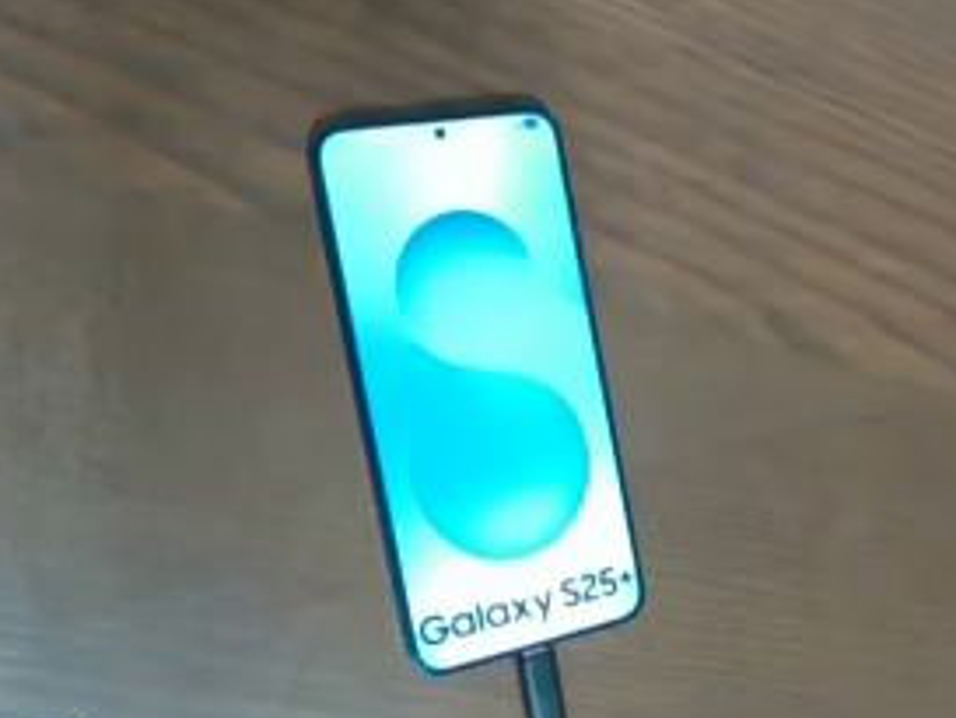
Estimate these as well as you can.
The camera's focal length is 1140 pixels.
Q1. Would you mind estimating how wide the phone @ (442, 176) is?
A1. approximately 7.2 cm

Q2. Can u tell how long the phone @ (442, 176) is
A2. approximately 16.1 cm

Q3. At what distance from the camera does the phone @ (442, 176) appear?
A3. approximately 32.5 cm

